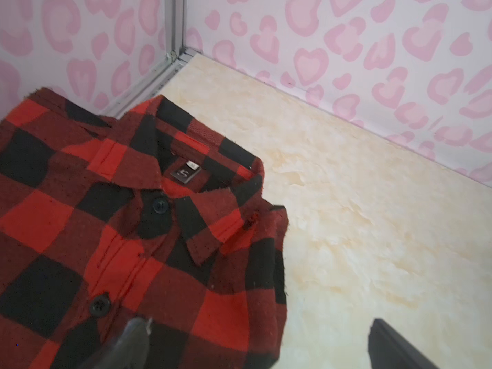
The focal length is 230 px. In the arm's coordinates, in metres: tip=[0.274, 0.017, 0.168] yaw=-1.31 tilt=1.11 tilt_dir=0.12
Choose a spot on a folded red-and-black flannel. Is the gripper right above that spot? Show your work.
Folded red-and-black flannel: at (105, 244)
Going straight down, the gripper lands at: (207, 359)
Gap right in the picture ≈ -0.096 m
Gap up in the picture ≈ 0.068 m
Picture right, in the arm's axes = (cos(yaw), sin(yaw)) = (cos(-1.31), sin(-1.31)) = (0.258, -0.966)
Picture up, in the arm's axes = (-sin(yaw), cos(yaw)) = (0.966, 0.258)
Move = gap right × picture right + gap up × picture up = -0.096 × (0.258, -0.966) + 0.068 × (0.966, 0.258) = (0.041, 0.110) m
Goal = tip + move = (0.274, 0.017) + (0.041, 0.110) = (0.315, 0.127) m
Length of the move = √(0.041² + 0.110²) = 0.117 m
Lined up (within 0.02 m)? 0.117 ≥ 0.02, so no
